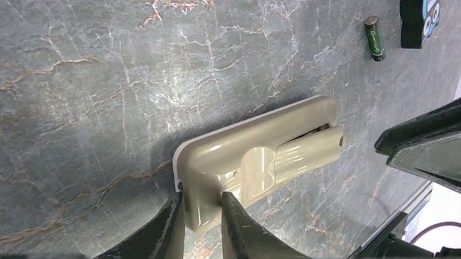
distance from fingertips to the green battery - 20.8 centimetres
